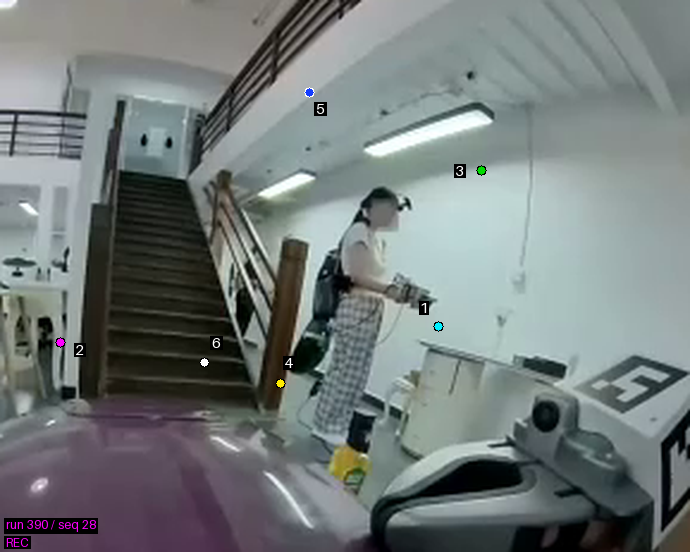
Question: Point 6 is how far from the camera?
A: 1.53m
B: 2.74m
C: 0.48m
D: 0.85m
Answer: B

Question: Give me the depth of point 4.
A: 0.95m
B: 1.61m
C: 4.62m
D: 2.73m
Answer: D

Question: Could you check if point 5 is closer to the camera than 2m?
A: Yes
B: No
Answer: B

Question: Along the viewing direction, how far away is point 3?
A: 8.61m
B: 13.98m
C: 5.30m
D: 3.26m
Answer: D

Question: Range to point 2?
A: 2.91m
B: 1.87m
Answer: B

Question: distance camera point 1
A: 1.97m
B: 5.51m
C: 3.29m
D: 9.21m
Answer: C

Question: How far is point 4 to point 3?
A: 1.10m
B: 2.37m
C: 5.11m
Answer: B

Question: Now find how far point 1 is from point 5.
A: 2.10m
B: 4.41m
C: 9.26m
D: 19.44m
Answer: A

